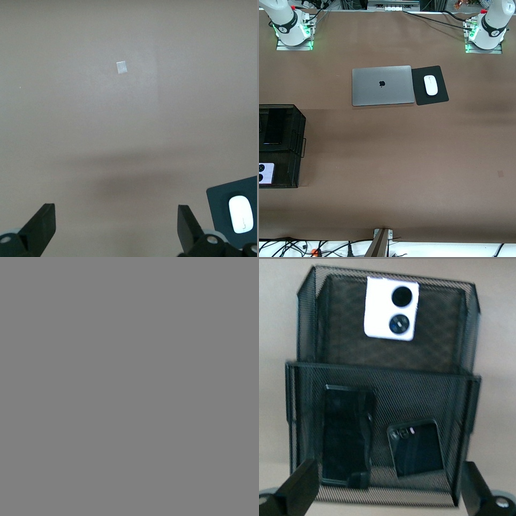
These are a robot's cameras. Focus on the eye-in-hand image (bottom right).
1. In gripper-forward terms, how far away is the pale lilac phone at (392,308) from the tips, in m?
0.219 meters
2. I need to line up with the small squarish black phone at (416,447). How far sideways, in m?
0.024 meters to the right
3. Give the along-axis distance from the fingertip plane to the small squarish black phone at (416,447). Answer in m.
0.180 meters
